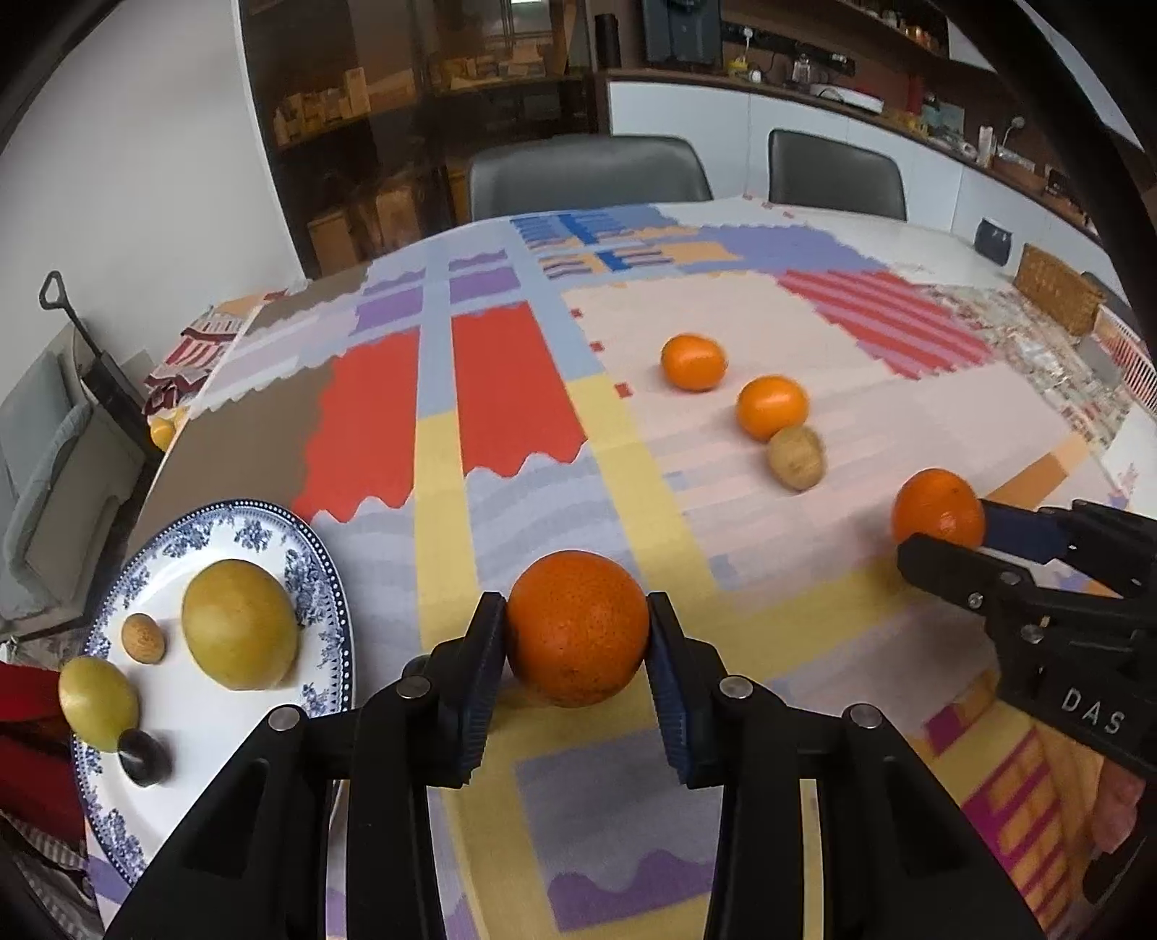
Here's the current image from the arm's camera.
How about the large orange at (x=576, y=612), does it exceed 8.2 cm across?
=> No
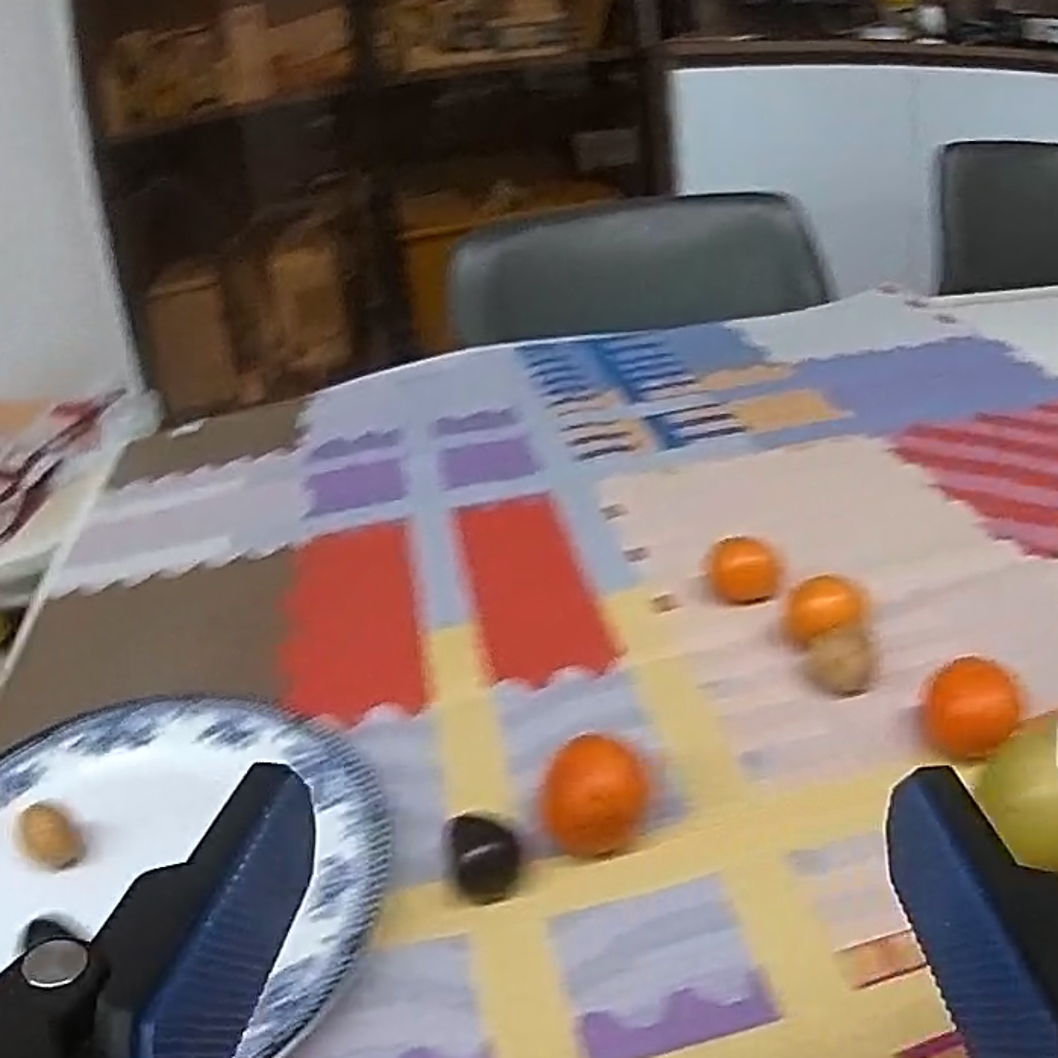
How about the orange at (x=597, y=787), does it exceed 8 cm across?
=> No
